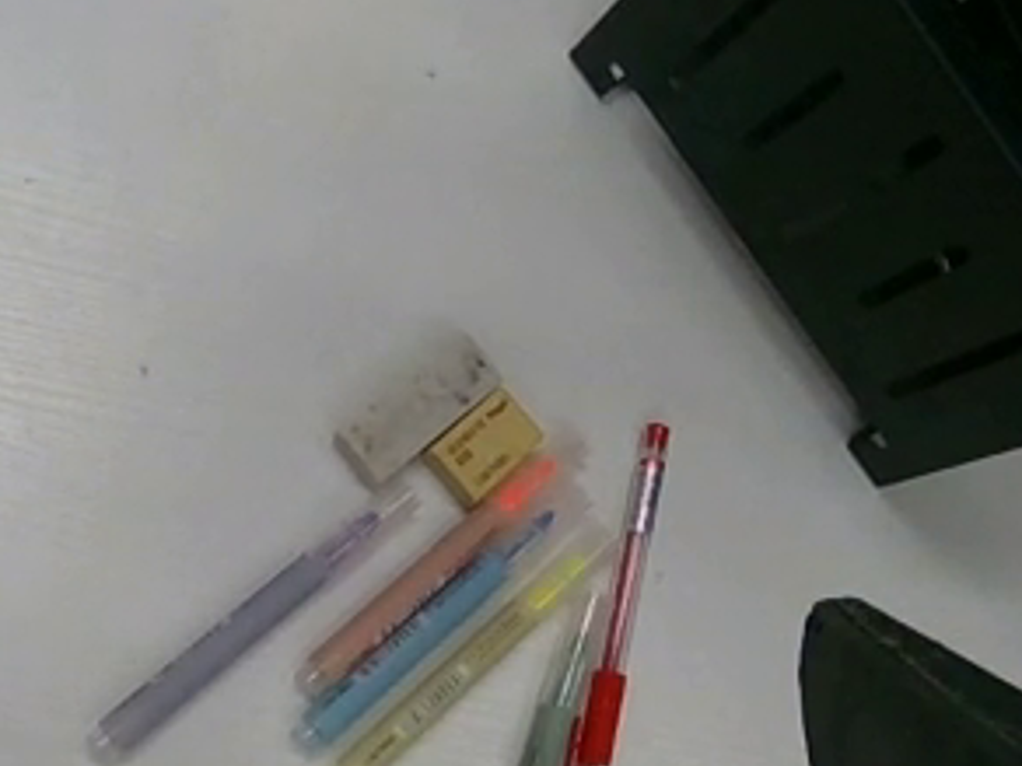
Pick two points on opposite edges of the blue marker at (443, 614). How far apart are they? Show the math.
Actual span ≈ 10.6 cm
Edge pixels: (302, 746), (553, 512)
Apparent span = √((553 - 302)² + (746 - 512)²) = 343 px
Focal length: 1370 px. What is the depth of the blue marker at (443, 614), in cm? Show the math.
Distance from the camera = focal length · actual span / apparent span = 1370 · 10.6 / 343 = 42.3 cm
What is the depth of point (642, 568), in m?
0.439
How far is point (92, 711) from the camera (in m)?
0.377
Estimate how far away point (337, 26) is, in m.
0.445
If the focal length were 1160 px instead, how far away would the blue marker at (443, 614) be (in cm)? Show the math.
Distance from the camera = focal length · actual span / apparent span = 1160 · 10.6 / 343 = 35.8 cm
